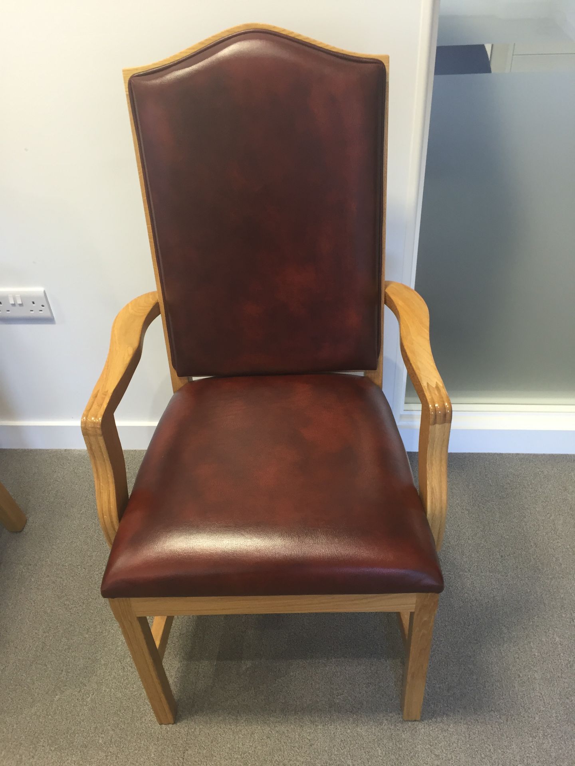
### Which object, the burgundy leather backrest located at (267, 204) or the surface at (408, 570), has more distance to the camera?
The burgundy leather backrest located at (267, 204)

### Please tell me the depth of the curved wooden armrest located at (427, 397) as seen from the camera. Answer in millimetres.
1114 mm

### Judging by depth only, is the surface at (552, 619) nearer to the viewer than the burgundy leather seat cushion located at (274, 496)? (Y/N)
N

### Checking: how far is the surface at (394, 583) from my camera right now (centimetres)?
108.8 cm

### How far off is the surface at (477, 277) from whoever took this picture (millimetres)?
1738 mm

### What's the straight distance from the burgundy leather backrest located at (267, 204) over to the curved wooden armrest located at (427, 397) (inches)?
18.4 in

